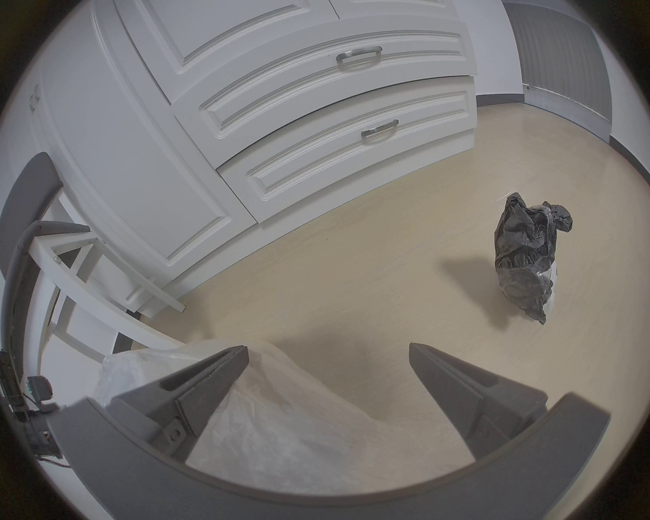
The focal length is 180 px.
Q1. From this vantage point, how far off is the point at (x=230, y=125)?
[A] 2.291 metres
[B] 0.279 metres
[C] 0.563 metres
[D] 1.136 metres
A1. [B] 0.279 metres

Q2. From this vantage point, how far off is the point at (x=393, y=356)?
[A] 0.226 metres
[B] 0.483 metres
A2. [A] 0.226 metres

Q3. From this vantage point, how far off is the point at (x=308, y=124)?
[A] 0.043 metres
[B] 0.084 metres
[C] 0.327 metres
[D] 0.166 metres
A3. [C] 0.327 metres

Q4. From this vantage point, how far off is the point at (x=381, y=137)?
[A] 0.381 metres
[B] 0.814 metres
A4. [A] 0.381 metres

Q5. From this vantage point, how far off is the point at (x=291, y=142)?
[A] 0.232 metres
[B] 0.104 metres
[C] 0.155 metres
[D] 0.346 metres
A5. [D] 0.346 metres

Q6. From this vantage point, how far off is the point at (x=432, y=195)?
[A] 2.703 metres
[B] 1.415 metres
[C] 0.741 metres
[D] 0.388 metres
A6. [D] 0.388 metres

